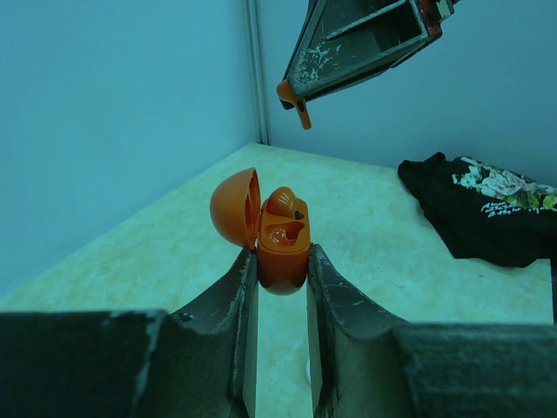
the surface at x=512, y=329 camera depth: 3.4 centimeters.
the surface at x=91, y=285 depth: 52.4 centimeters.
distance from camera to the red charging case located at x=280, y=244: 12.7 centimeters.
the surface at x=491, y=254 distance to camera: 49.8 centimeters.
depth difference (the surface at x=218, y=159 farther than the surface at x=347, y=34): 69.9 centimeters.
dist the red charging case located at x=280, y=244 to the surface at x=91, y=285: 50.7 centimeters.
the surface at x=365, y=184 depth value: 72.9 centimeters.
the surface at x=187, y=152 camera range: 78.6 centimeters.
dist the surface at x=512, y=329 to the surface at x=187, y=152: 80.4 centimeters.
